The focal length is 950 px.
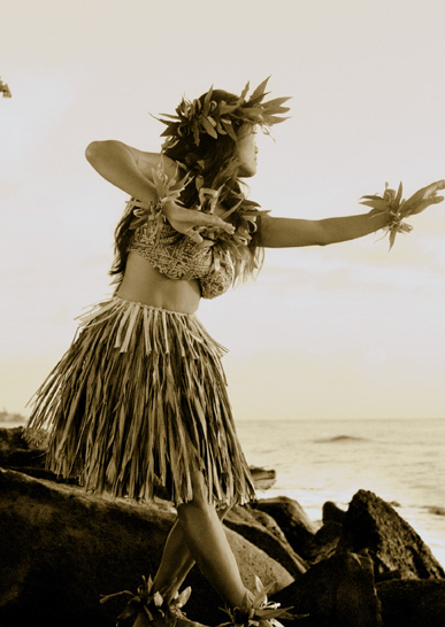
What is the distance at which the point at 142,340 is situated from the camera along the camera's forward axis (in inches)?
118

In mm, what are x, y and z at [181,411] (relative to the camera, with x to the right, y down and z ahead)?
(-130, 308, 2966)

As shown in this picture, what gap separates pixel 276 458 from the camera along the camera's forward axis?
21659mm

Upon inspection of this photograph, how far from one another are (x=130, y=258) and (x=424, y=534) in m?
7.16

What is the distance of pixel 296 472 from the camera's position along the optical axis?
17.5 m

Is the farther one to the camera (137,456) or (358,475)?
(358,475)

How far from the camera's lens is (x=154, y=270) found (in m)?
3.06

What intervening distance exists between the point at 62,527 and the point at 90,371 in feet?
3.84

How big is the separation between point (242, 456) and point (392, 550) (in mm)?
1938

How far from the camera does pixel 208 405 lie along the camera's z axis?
3.03 metres

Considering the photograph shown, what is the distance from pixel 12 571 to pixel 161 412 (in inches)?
56.5

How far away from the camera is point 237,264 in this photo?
10.5 feet

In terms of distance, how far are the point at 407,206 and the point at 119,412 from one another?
114 centimetres

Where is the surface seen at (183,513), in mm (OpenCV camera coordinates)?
(-119, 612, 2887)

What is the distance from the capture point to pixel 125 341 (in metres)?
2.99

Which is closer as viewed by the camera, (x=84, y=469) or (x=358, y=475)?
(x=84, y=469)

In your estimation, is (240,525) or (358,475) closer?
(240,525)

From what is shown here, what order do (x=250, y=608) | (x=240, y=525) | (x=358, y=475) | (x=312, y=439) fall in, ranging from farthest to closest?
1. (x=312, y=439)
2. (x=358, y=475)
3. (x=240, y=525)
4. (x=250, y=608)

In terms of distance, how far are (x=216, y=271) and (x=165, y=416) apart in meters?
0.51

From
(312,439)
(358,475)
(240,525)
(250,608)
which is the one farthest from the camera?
(312,439)

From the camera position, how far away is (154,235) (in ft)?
9.85

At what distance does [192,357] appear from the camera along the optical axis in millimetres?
3027

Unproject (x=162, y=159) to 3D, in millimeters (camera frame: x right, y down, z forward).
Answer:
(-189, -489, 3002)
